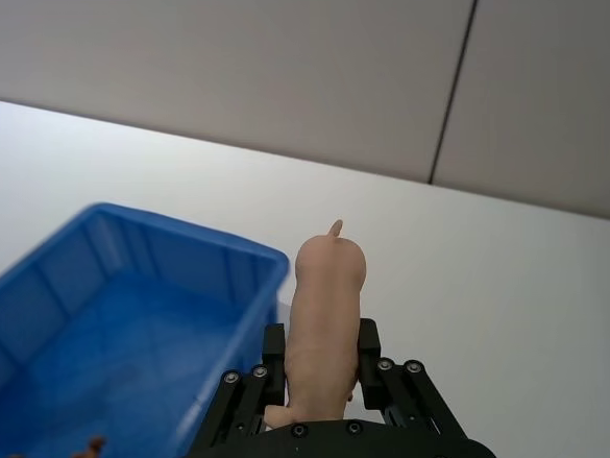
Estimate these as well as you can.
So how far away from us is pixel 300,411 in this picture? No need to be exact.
14 centimetres or so.

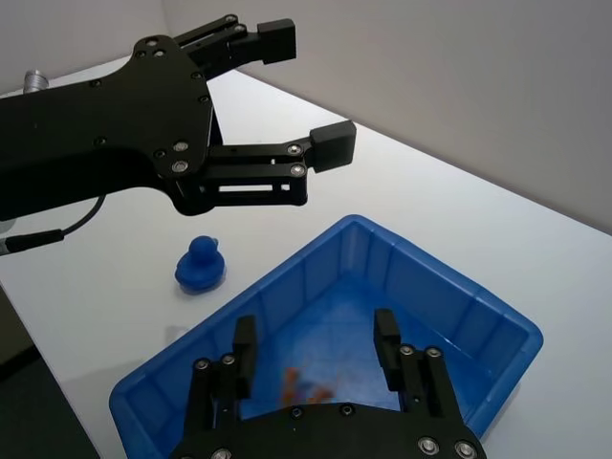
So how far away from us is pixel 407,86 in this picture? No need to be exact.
52 centimetres or so.

